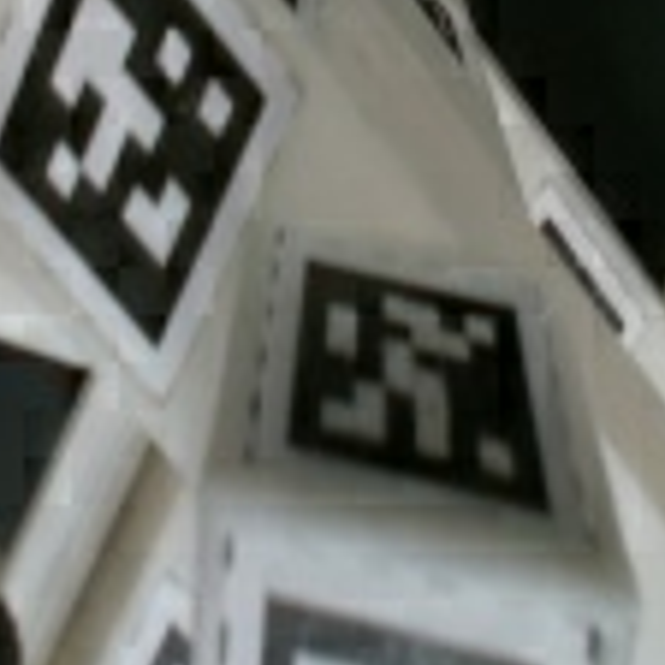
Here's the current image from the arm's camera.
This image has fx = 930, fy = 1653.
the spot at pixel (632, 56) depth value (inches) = 8
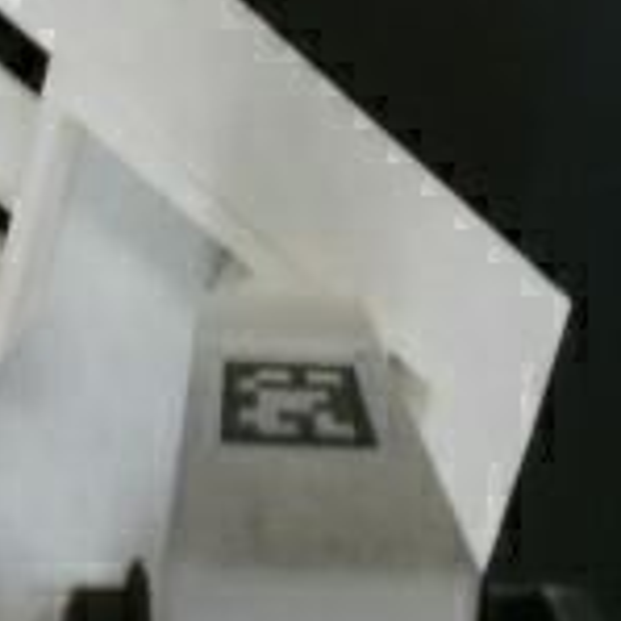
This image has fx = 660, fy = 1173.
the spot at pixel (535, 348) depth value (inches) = 5
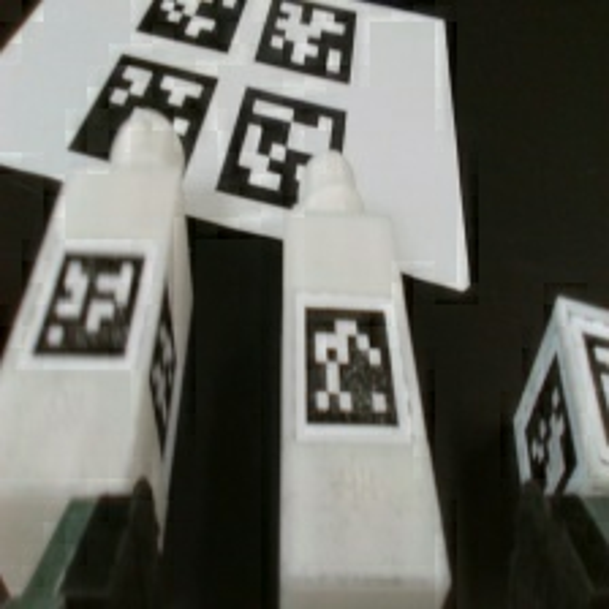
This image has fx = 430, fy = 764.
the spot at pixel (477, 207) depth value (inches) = 7
